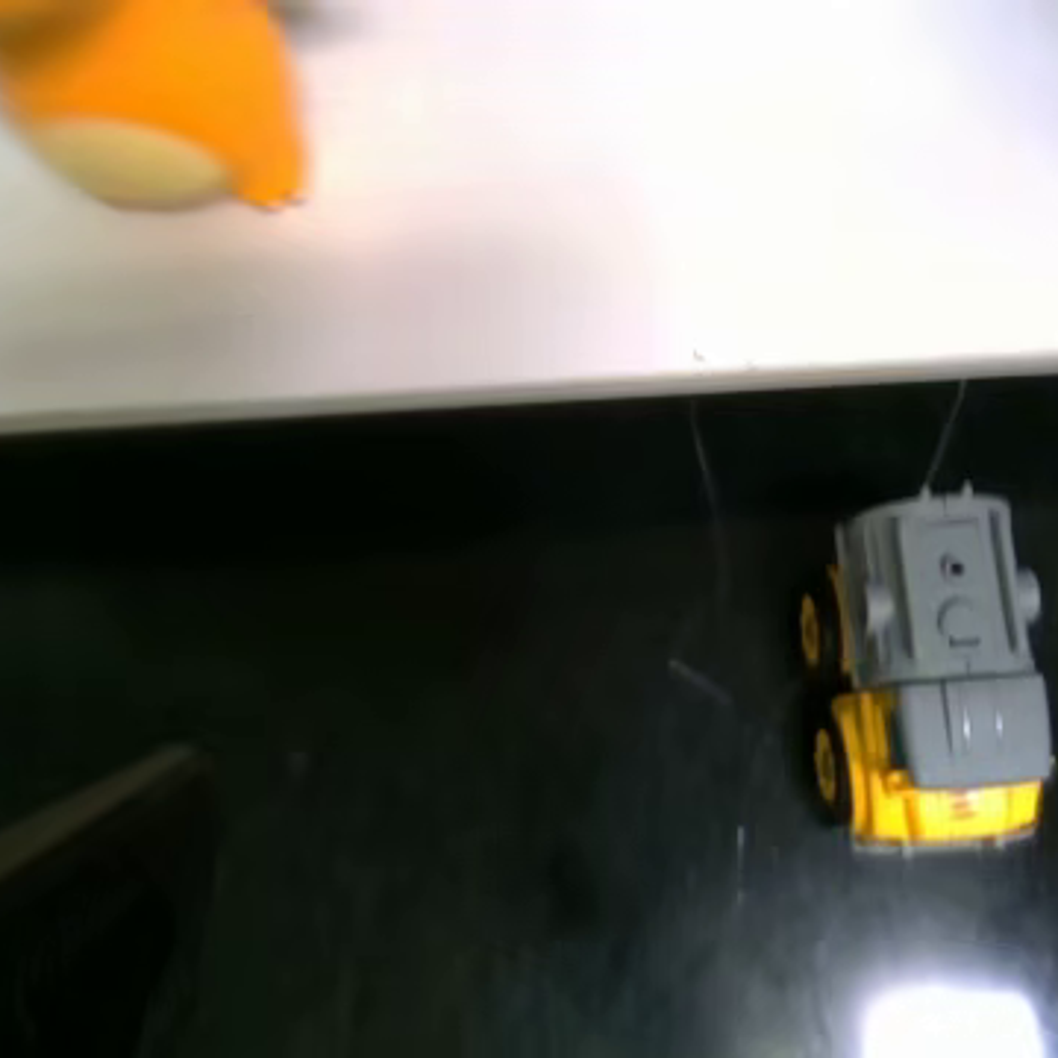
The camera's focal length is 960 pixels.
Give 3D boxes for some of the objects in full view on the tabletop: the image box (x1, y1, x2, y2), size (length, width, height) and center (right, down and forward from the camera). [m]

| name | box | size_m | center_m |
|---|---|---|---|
| yellow gray toy truck | [799, 488, 1052, 852] | [0.092, 0.050, 0.070] | [0.111, 0.044, 0.268] |

